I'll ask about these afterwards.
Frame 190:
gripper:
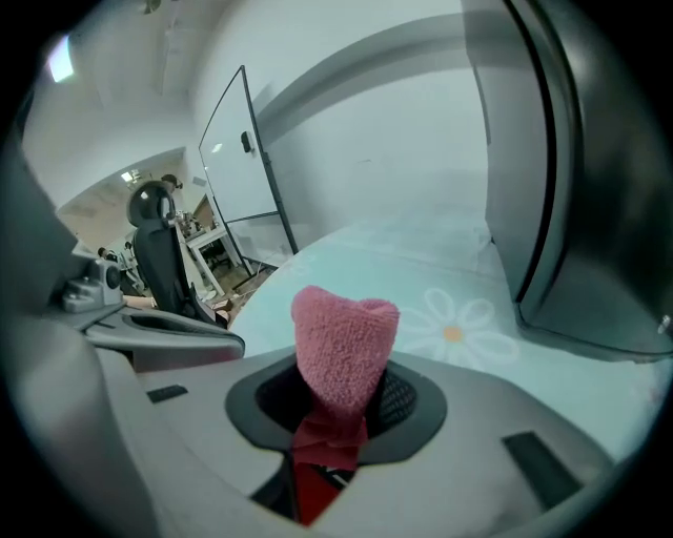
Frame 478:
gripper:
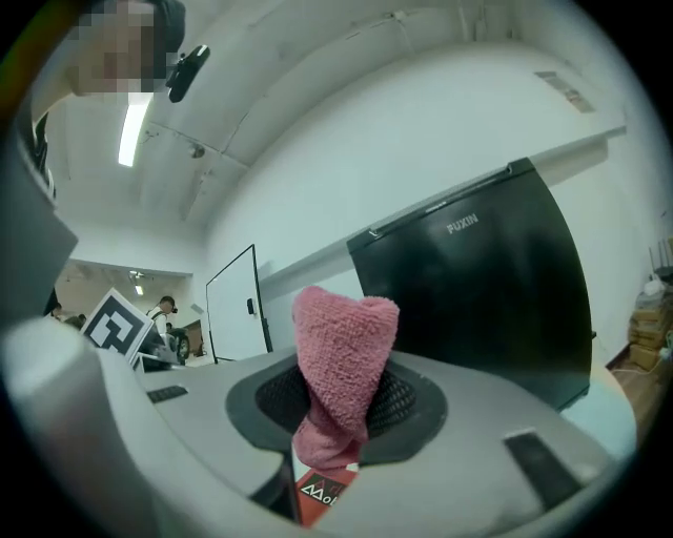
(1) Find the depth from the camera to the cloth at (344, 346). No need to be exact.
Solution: 60 mm
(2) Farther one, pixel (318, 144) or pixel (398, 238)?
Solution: pixel (318, 144)
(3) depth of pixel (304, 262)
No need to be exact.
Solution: 1126 mm
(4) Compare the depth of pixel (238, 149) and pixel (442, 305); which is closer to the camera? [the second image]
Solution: pixel (442, 305)
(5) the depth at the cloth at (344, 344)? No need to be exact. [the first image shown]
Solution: 60 mm
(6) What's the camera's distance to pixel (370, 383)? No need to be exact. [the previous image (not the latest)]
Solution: 62 mm
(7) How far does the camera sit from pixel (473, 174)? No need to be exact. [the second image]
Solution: 580 mm
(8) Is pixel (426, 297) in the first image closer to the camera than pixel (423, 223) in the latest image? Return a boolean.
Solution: true
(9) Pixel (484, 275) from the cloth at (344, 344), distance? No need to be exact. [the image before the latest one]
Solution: 277 mm
